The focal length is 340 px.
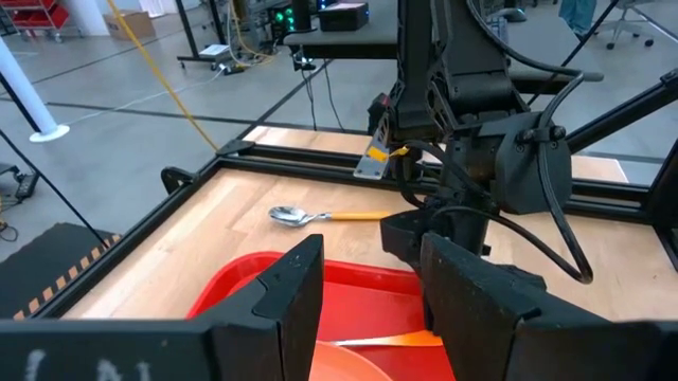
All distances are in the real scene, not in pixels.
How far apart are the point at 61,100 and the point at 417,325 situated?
4.936 m

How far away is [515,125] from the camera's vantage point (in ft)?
0.833

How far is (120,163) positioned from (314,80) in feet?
6.417

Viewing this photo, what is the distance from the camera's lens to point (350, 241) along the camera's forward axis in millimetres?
506

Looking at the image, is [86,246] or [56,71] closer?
[86,246]

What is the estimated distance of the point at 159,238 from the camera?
1.790 ft

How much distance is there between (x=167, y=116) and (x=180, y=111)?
5.10 inches

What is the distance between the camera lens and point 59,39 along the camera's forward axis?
218.19 inches

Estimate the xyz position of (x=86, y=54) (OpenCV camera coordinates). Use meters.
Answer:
(-3.808, -2.081, 5.054)

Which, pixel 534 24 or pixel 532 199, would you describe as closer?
pixel 532 199

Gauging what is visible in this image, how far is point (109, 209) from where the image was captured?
2.125 m

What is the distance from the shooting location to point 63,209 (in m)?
2.220

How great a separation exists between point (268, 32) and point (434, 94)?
518.0 cm

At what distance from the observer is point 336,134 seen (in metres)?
0.753

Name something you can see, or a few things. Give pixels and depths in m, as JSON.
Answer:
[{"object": "tray", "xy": [226, 280], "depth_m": 0.444}, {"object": "spoon", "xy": [328, 216], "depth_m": 0.543}]

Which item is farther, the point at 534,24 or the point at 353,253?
the point at 534,24

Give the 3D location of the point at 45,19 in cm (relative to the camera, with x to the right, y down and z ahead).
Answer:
(-475.9, -279.9, 545.1)

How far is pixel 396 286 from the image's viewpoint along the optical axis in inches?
16.59
